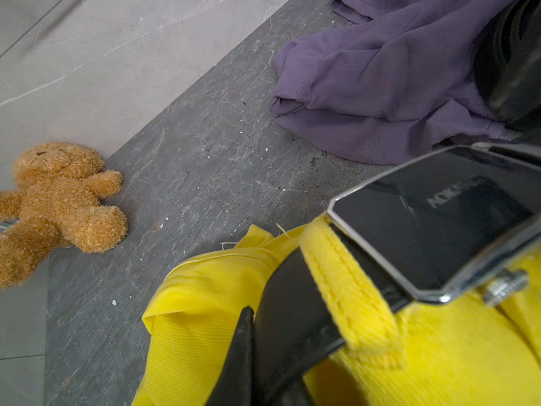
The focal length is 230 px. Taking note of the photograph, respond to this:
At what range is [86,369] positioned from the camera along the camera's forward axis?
0.331 m

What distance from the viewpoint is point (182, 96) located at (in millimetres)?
511

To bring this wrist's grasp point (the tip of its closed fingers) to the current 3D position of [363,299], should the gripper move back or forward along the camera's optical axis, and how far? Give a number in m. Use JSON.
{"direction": "back", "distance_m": 0.040}

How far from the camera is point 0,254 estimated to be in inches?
11.27

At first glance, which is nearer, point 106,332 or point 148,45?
point 106,332

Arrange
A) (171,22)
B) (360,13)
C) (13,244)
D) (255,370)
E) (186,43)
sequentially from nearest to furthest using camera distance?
(255,370), (13,244), (360,13), (171,22), (186,43)

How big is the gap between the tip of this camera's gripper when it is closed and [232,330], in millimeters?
137

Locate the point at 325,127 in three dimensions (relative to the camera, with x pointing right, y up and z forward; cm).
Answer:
(7.6, 10.1, 32.2)

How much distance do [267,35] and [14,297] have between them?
2.333ft

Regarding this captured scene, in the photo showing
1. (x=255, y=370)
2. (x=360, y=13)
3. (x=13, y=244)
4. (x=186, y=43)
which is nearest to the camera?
(x=255, y=370)

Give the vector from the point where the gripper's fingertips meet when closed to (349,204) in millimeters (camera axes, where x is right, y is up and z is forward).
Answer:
(30, 46, -20)

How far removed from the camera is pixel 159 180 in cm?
42.8

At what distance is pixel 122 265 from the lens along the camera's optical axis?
381 mm

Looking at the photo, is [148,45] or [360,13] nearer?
[360,13]

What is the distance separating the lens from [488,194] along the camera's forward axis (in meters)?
0.067

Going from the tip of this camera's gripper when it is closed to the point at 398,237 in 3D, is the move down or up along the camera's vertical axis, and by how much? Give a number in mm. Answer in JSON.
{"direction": "up", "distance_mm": 38}

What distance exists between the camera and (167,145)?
0.459 meters

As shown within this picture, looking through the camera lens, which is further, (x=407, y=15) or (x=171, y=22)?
(x=171, y=22)

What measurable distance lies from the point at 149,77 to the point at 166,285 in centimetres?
43.7

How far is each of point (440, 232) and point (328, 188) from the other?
24.3 centimetres

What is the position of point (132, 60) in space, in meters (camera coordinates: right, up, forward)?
(-0.283, 0.272, 0.442)

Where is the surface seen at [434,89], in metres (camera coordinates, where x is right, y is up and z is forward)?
(0.193, 0.126, 0.272)

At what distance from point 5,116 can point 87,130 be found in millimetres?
122

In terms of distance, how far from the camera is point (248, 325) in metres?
0.085

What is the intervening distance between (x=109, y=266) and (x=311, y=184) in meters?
0.370

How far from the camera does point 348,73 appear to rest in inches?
12.72

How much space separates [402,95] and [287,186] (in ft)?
0.590
